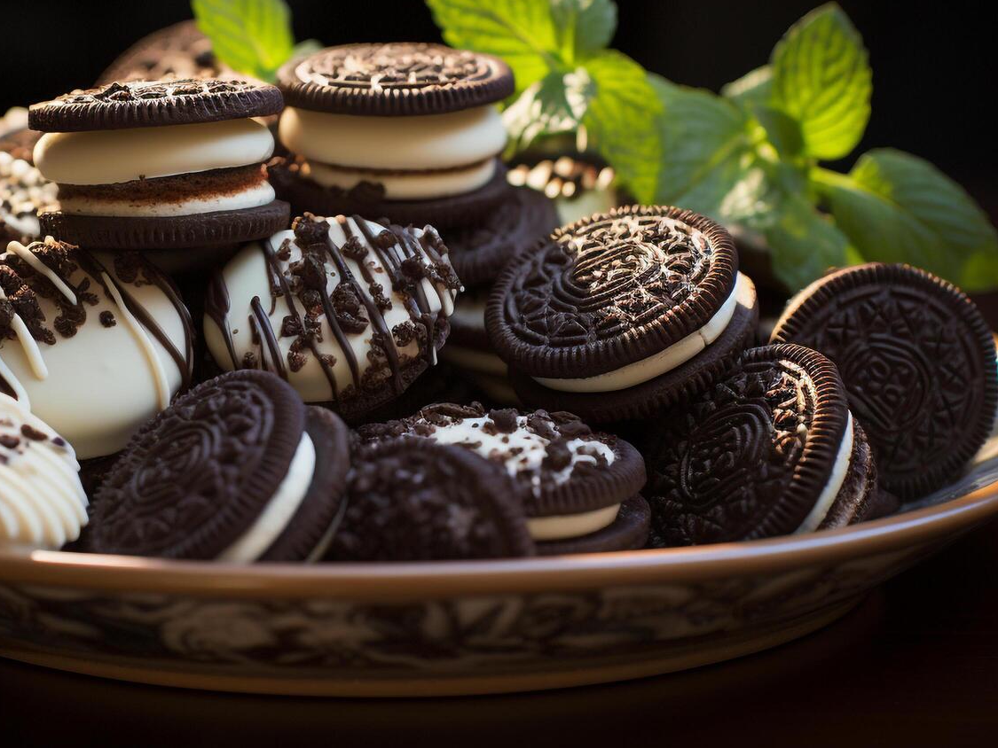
Input: In this picture, how far from the camera is the chocolate sandwich cookie at pixel (548, 471), in cm? Number only.
Output: 36.5
Input: What's the distance between the chocolate sandwich cookie at pixel (548, 471) and point (404, 605), in cm? Number only.
Output: 4.5
Input: Is the camera more than 80 cm away from point (371, 402)? Answer yes or no.
Output: no
Input: For the log: distance between point (371, 402) and point (102, 337), in cm? Number only.
Output: 5.0
Input: Is the camera more than 70 cm away from point (404, 605)? Answer yes or no.
Output: no
